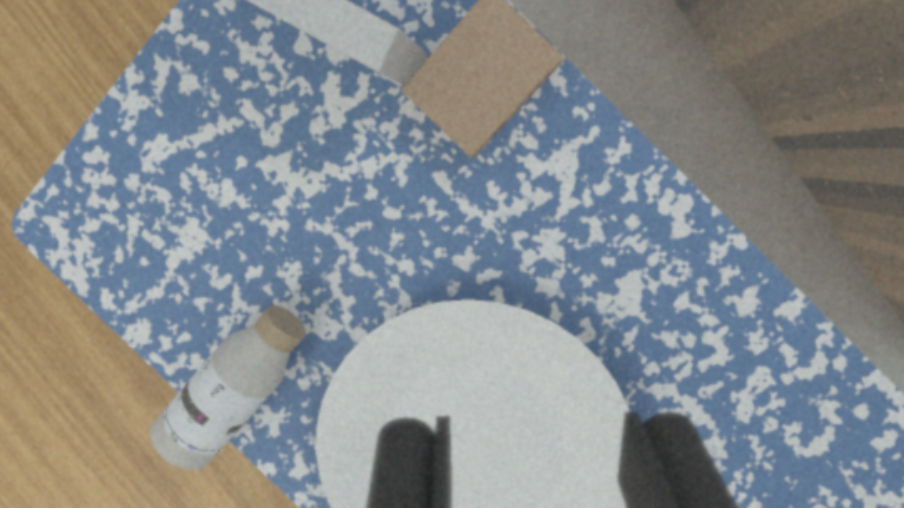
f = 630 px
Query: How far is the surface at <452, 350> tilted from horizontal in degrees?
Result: 21 degrees
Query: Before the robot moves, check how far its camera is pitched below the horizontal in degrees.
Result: 78 degrees
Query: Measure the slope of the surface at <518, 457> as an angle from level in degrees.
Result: 0 degrees
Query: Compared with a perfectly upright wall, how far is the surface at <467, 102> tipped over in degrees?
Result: 90 degrees
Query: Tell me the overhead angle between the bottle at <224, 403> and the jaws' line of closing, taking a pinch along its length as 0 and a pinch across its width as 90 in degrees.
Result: 47 degrees
